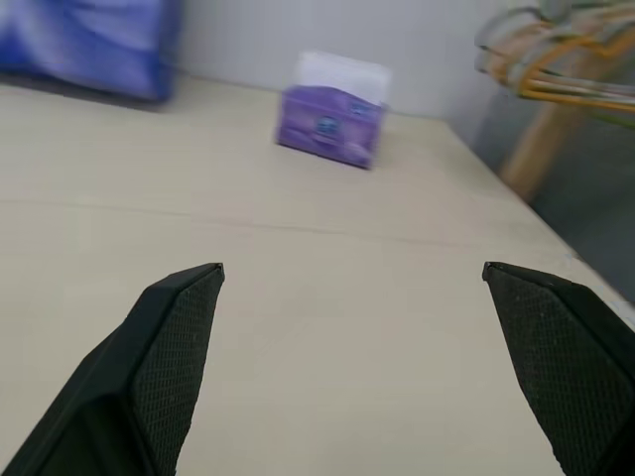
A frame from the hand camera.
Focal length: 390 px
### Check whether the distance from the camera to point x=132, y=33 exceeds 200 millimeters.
Yep

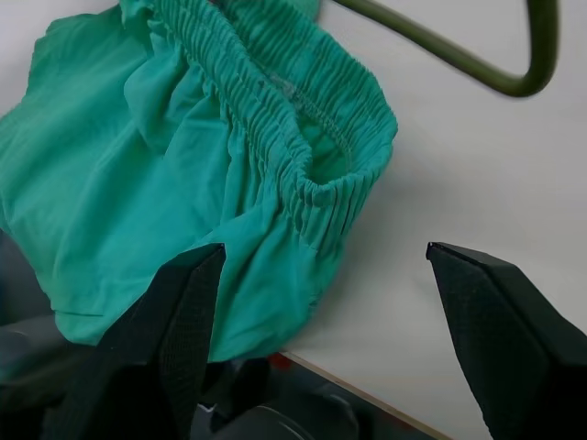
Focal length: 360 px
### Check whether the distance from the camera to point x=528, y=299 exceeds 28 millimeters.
Yep

